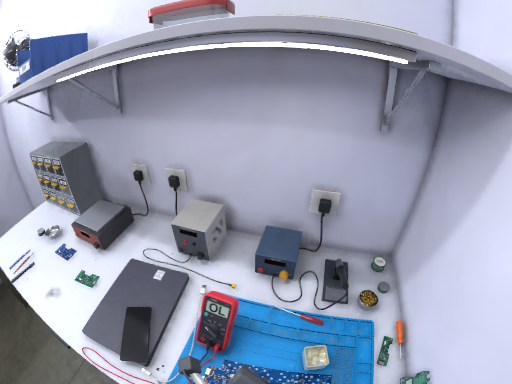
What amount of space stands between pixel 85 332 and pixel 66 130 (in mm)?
924

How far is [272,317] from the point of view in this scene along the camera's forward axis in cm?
53.6

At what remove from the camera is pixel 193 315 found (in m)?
0.534

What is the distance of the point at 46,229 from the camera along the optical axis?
2.486 feet

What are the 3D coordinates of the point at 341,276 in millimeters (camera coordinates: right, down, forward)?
(217, 215, 540)

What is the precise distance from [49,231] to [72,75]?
0.758 meters

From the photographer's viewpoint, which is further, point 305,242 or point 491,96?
point 305,242

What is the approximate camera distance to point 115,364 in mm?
379

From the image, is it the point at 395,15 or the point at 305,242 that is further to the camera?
the point at 305,242

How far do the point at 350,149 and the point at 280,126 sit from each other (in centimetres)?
19.5

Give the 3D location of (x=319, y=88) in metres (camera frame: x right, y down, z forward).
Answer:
(0.155, -0.253, 0.519)

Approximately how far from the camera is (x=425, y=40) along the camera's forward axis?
18.3 centimetres

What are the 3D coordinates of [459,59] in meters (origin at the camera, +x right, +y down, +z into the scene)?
(0.252, -0.164, 0.176)

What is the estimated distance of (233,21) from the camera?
0.238 meters

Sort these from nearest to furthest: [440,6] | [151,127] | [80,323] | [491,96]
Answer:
[491,96]
[440,6]
[80,323]
[151,127]

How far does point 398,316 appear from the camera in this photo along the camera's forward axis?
1.652 ft

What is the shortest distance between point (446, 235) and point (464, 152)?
18.5cm

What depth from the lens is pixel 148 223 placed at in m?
0.849

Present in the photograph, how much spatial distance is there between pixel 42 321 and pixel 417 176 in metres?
2.226

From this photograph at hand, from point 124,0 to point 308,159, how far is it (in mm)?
789

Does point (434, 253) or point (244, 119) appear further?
point (244, 119)

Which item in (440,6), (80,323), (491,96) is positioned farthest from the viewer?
(80,323)

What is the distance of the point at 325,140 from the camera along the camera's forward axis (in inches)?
22.92
